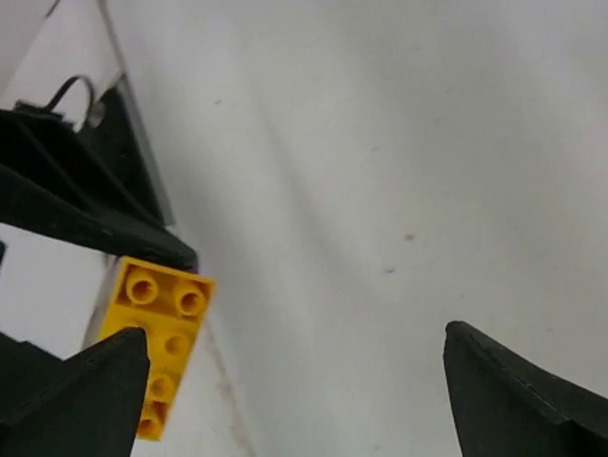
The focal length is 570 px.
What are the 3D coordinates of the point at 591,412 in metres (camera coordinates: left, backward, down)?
(-0.044, -0.083, 0.028)

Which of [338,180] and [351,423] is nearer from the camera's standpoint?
[351,423]

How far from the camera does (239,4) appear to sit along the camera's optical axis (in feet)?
1.682

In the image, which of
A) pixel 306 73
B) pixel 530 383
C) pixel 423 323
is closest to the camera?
pixel 530 383

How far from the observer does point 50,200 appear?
0.179 m

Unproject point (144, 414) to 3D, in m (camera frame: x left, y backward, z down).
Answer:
(0.055, -0.194, 0.065)

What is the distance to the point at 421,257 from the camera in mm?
367

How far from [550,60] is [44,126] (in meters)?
0.271

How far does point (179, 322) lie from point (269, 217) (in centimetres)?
27.0

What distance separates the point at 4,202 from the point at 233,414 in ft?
1.085

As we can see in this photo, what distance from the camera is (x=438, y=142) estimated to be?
0.368m

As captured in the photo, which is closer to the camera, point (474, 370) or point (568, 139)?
point (474, 370)

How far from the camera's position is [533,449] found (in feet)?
0.282

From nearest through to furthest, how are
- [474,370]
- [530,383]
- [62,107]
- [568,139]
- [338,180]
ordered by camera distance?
[530,383], [474,370], [568,139], [338,180], [62,107]

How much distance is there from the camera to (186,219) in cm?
52.8

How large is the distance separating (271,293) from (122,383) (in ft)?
1.053

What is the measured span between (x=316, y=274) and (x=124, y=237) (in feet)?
0.795

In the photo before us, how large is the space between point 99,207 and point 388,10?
285mm

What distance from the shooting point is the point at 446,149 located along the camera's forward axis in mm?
364

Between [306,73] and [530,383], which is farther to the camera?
[306,73]

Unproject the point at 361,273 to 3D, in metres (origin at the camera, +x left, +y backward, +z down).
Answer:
(-0.041, -0.395, 0.032)

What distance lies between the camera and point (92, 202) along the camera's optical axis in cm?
20.1

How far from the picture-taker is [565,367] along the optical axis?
30.1 cm
